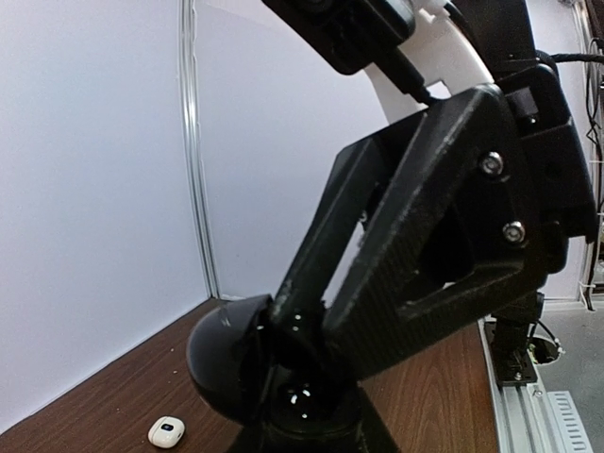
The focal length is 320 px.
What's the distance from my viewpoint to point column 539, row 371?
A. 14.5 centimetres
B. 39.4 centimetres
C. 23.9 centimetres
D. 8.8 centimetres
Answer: B. 39.4 centimetres
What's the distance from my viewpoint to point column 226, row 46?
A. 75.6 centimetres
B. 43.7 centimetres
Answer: A. 75.6 centimetres
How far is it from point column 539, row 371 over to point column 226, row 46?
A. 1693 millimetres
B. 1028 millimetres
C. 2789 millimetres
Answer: B. 1028 millimetres
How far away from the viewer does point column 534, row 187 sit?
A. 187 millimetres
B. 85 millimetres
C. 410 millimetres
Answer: B. 85 millimetres
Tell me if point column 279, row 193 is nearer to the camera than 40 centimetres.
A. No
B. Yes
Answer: A. No
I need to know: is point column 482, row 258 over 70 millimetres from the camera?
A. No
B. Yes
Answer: B. Yes
